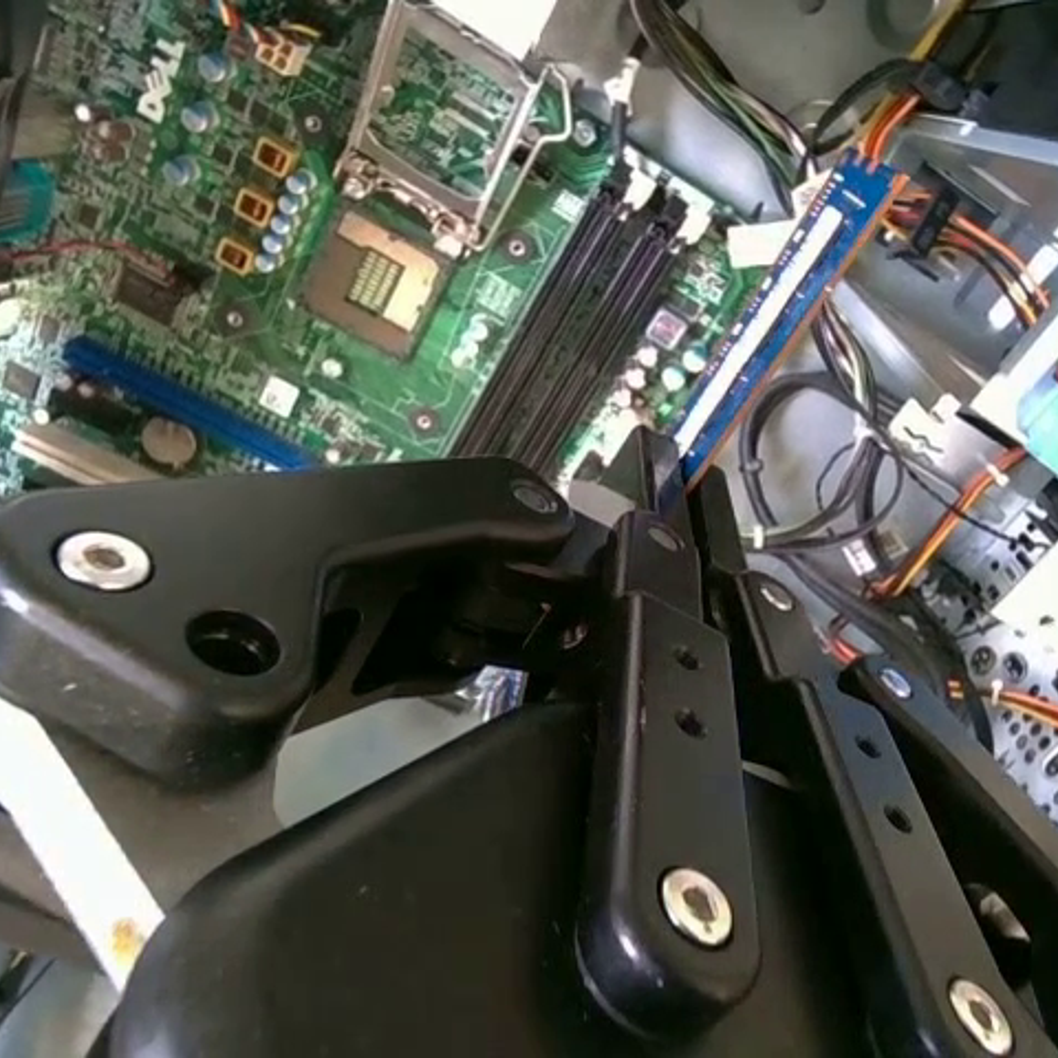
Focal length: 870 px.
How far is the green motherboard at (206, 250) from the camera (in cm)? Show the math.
Physical span ≈ 19.1 cm
Opposite edges: (7, 246), (556, 258)
Span in pixels = sqrt((556 - 7)^2 + (258 - 246)^2) = 549 px
Distance = focal length * physical span / span in pixels = 870 * 19.1 / 549 = 30.3 cm
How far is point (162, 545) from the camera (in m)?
0.074
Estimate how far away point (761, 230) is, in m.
0.270
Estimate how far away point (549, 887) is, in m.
0.067
